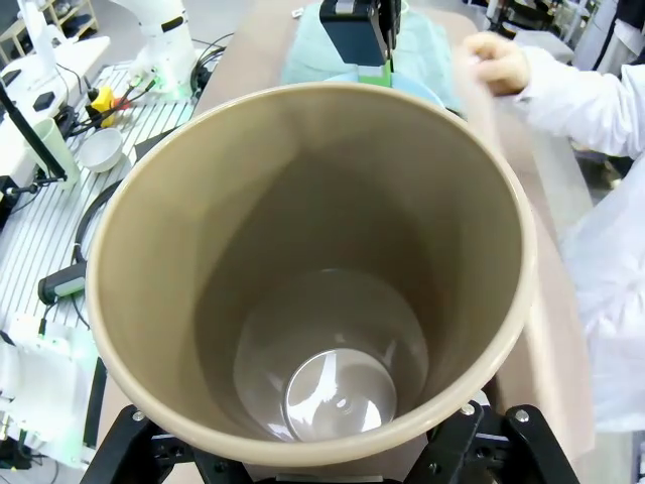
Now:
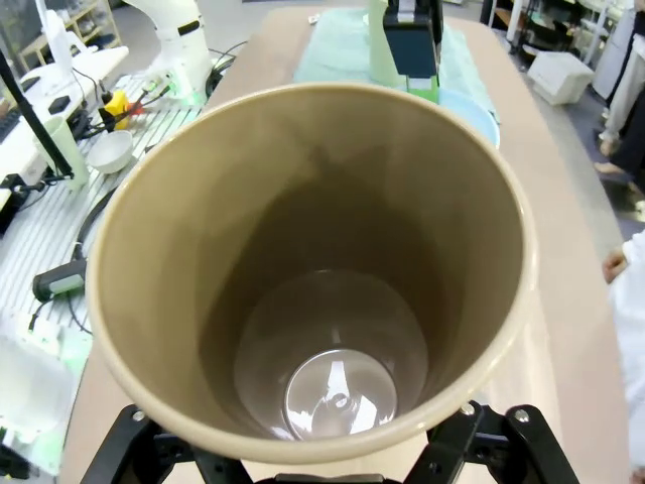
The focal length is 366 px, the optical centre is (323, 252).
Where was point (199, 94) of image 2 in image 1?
[184, 87]
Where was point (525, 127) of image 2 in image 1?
[501, 129]
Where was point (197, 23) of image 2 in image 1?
[180, 19]
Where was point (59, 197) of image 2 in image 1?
[52, 196]
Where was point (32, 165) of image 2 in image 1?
[21, 166]
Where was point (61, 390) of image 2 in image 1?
[76, 389]
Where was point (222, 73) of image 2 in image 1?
[207, 66]
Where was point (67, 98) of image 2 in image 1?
[51, 94]
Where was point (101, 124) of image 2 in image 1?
[88, 121]
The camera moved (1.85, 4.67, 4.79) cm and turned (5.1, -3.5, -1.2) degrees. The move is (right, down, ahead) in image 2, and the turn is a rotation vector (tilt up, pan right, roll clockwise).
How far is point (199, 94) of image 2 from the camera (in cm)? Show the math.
In image 1: (184, 87)
Lens distortion: too large to triangulate
Estimated depth: about 82.2 cm
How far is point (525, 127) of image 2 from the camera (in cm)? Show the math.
In image 1: (501, 129)
Lens distortion: too large to triangulate
Estimated depth: about 52.6 cm
